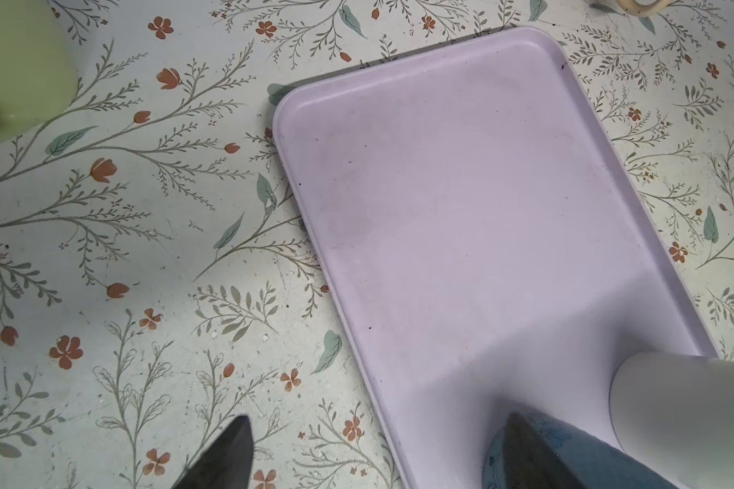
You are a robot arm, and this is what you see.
**Which border of the frame, right or left, lies nearest the smooth lilac tray at 502,276?**
Right.

**Does the part of the smooth lilac tray at 502,276 lie within pixel columns width / 2 to width?**
Yes.

